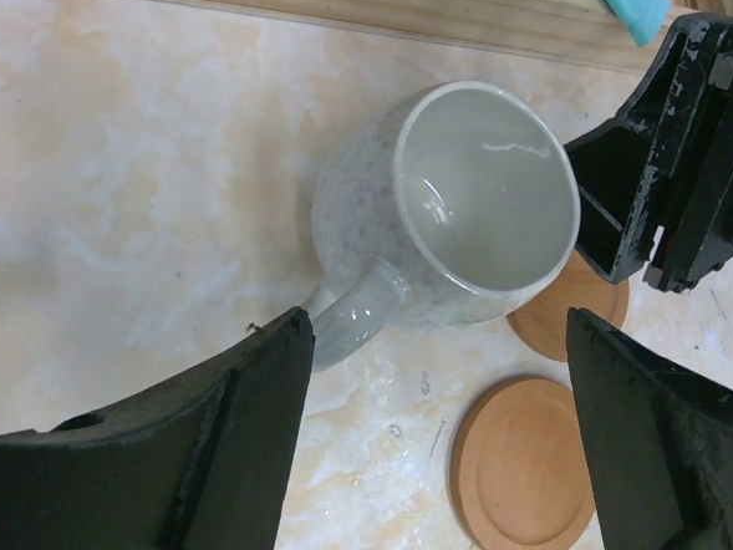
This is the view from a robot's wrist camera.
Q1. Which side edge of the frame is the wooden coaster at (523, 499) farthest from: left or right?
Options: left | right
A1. left

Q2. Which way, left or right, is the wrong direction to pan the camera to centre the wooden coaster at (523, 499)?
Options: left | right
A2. left

